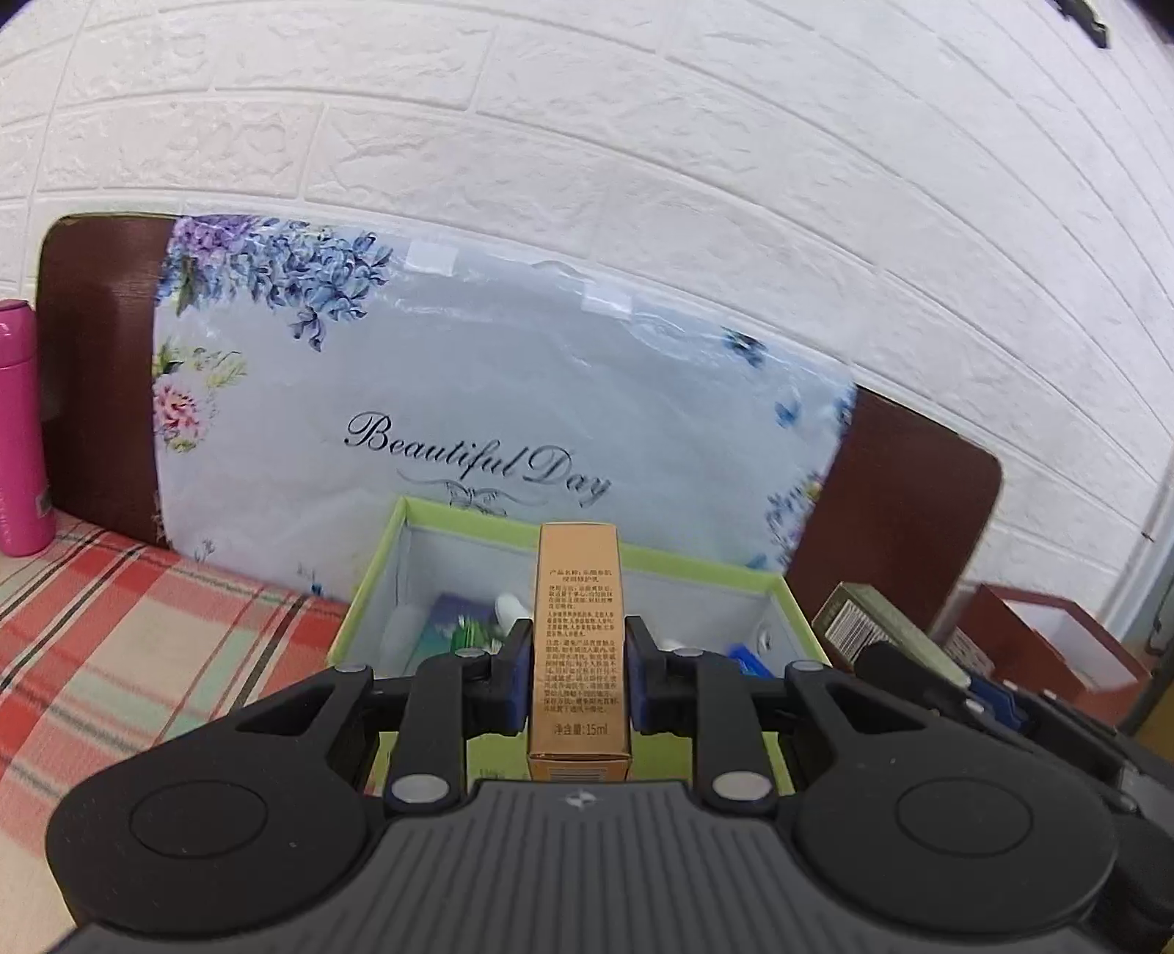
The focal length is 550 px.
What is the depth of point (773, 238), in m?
0.316
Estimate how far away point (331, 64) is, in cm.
24.0
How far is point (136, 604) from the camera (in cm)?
27.9
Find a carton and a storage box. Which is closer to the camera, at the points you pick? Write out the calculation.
Carton: at (580, 707), depth: about 11.3 cm
Storage box: at (1033, 641), depth: about 36.1 cm
Depths: 11.3 < 36.1
Closer to the camera: carton
